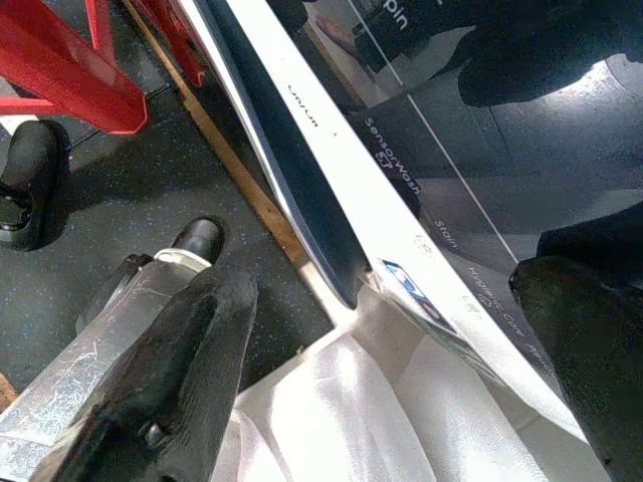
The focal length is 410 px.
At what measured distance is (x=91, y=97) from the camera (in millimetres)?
485

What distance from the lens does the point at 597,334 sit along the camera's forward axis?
0.243ft

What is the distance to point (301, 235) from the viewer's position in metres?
0.192

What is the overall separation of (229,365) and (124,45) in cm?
69.0

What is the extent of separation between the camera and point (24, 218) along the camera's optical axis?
22.62 inches

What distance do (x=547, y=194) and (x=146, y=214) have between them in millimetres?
651

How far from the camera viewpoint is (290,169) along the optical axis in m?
0.177

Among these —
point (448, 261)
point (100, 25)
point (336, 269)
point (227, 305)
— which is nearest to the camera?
point (227, 305)

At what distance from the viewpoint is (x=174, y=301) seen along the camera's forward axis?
0.075 meters

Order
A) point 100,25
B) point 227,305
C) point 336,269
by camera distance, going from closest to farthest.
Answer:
point 227,305, point 336,269, point 100,25

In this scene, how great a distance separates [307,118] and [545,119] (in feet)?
0.282

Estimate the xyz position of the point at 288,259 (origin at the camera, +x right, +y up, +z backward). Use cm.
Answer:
(-5.6, -3.7, -69.5)

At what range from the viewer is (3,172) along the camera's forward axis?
22.84 inches

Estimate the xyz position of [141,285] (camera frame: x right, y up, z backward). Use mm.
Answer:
(-99, -26, -223)

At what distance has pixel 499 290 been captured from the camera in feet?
0.412

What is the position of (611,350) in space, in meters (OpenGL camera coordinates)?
(0.050, -0.019, -0.070)

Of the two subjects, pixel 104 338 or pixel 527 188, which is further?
pixel 104 338

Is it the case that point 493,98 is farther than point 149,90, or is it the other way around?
point 149,90

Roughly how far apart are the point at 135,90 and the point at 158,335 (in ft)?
2.019

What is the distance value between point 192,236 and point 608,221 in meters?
0.608

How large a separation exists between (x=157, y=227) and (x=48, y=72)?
0.286 metres

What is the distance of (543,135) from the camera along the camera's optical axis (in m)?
0.079

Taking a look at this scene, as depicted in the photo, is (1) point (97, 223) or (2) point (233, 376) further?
(1) point (97, 223)
